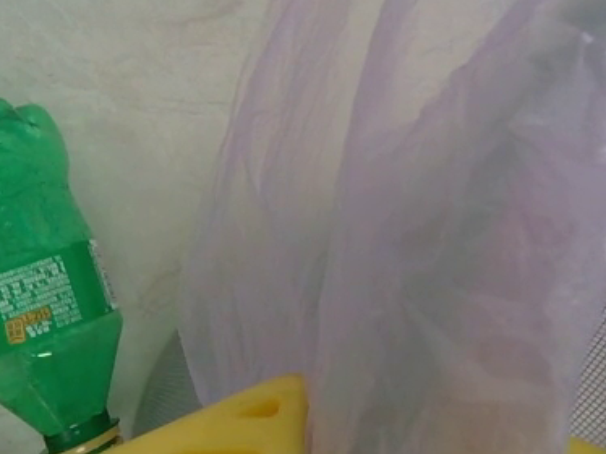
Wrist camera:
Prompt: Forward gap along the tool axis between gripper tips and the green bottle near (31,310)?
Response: 12.6 centimeters forward.

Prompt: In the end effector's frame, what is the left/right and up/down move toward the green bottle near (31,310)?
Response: It's 11.8 centimeters left and 8.1 centimeters down in the gripper's frame.

